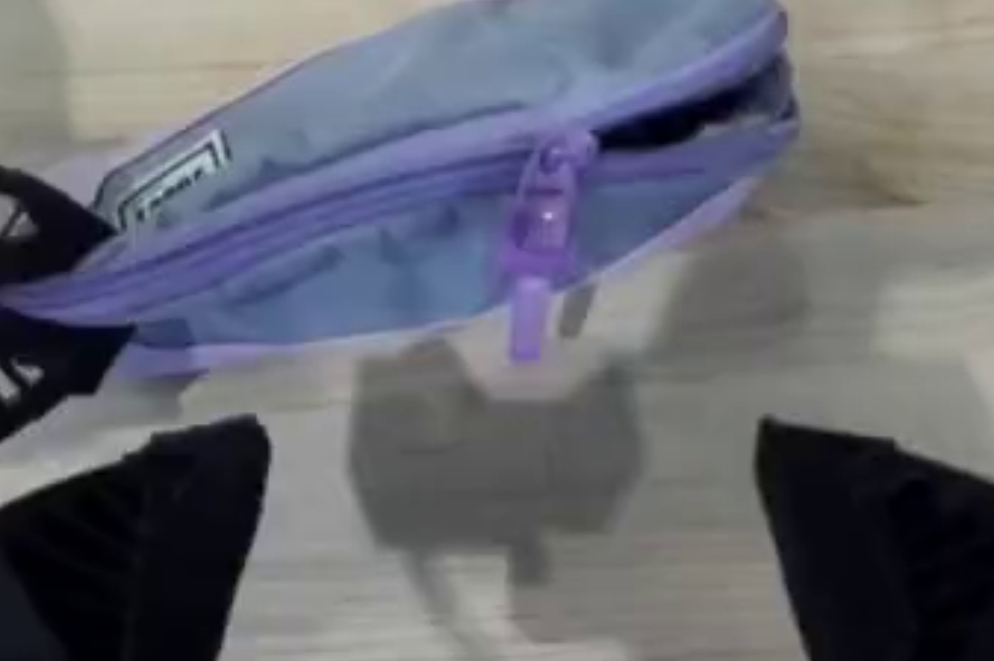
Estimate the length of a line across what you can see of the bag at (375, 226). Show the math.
Physical size ≈ 16.6 cm
Opposite edges: (132, 324), (787, 62)
Size in pixels = √((787 − 132)² + (324 − 62)²) = 705 px
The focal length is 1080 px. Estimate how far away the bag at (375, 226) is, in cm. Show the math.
Depth = focal length × physical size / size in pixels = 1080 × 16.6 / 705 = 25.4 cm
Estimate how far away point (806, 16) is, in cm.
32.1
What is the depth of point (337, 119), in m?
0.252
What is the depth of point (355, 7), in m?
0.334
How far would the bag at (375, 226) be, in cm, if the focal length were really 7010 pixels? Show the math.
Depth = focal length × physical size / size in pixels = 7010 × 16.6 / 705 = 165.1 cm
